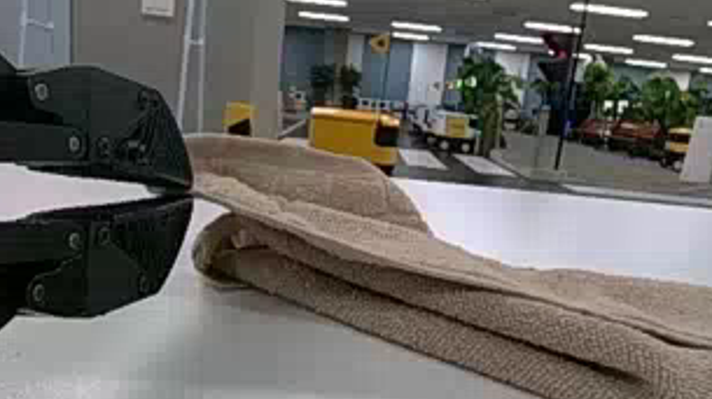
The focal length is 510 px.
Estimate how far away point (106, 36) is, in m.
1.945
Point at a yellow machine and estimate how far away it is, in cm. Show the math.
Position in the image: (348, 131)
Edges: (312, 117), (396, 147)
Size in the image = √((396 - 312)² + (147 - 117)²) = 89 px
Real size ≈ 70.7 cm
Distance from the camera = focal length · real size / size in the image = 510 · 70.7 / 89 = 405.1 cm
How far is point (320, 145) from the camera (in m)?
4.072
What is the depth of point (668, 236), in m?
0.483
